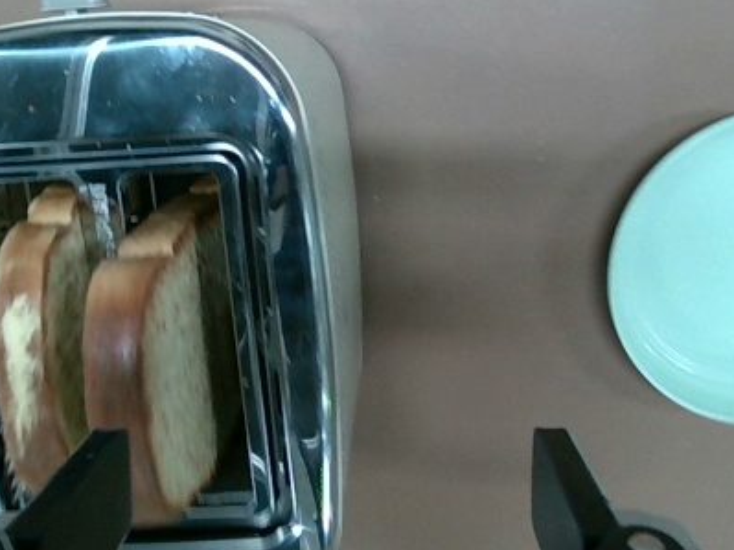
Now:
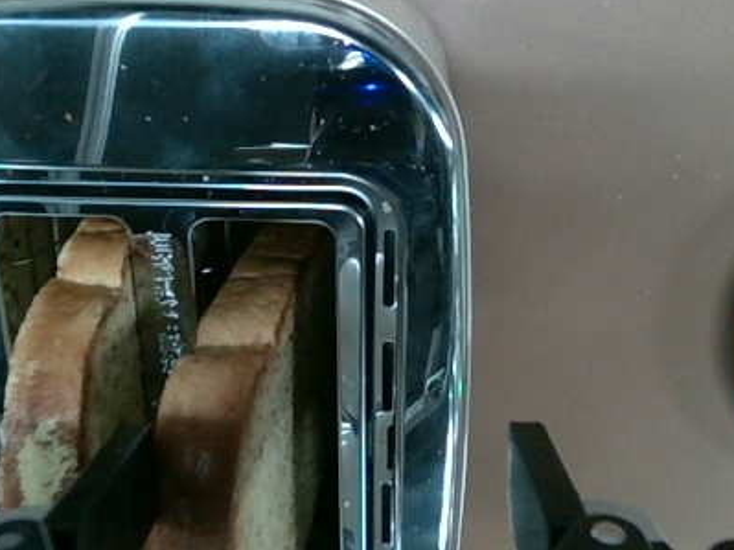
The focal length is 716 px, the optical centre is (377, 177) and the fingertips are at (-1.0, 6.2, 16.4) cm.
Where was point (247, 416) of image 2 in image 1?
[150, 296]
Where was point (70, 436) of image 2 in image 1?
[35, 307]
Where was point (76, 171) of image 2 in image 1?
[38, 147]
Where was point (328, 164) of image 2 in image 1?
[207, 129]
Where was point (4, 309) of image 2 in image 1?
out of view
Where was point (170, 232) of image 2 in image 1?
[104, 183]
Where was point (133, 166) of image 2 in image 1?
[76, 139]
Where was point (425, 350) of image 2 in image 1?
[287, 257]
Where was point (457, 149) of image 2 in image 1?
[295, 114]
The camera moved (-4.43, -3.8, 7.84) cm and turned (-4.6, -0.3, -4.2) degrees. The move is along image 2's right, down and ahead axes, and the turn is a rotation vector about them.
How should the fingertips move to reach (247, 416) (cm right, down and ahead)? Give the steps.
Match in image 1: (150, 296)
Lens distortion: small
With the camera's turn undone = (150, 296) rotated by (4.6, 0.3, 4.2) degrees = (150, 221)
Shift in y = 221 - 416 = -195 px
Pixels from centre = 221 - 177 = 44 px
Depth = (focal length · move down - pixels from centre · move ahead) / shift = (716 · (-3.8) - 44 · 7.84) / (-195) = (-2720.8 - 344.96) / (-195) = -3065.76 / (-195) = 15.7 cm
Right of the camera = (x - centre x) · depth / focal length = (247 - 377) · 15.7 / 716 = -2.9 cm
Down from the camera = (y - centre y) · depth / focal length = (416 - 177) · 15.7 / 716 = 5.2 cm
From the fingertips = (right, down, depth) - fingertips = (-2.9, 5.2, 15.7) - (-1.0, 6.2, 16.4) = (-1.9, -1.0, -0.7) cm
Would closing now pinch that exact spot? maybe
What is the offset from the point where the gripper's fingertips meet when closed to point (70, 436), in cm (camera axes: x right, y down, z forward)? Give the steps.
Match in image 1: (35, 307)
Lens distortion: small
With the camera's turn undone = (35, 307) rotated by (4.6, 0.3, 4.2) degrees = (37, 223)
Shift in y = 223 - 436 = -213 px
Pixels from centre = 223 - 177 = 46 px
Depth = (focal length · move down - pixels from centre · move ahead) / shift = (716 · (-3.8) - 46 · 7.84) / (-213) = (-2720.8 - 360.64) / (-213) = -3081.44 / (-213) = 14.5 cm
Right of the camera = (x - centre x) · depth / focal length = (70 - 377) · 14.5 / 716 = -6.2 cm
Down from the camera = (y - centre y) · depth / focal length = (436 - 177) · 14.5 / 716 = 5.2 cm
From the fingertips = (right, down, depth) - fingertips = (-6.2, 5.2, 14.5) - (-1.0, 6.2, 16.4) = (-5.2, -1.0, -1.9) cm
Would closing now pinch that exact spot? no
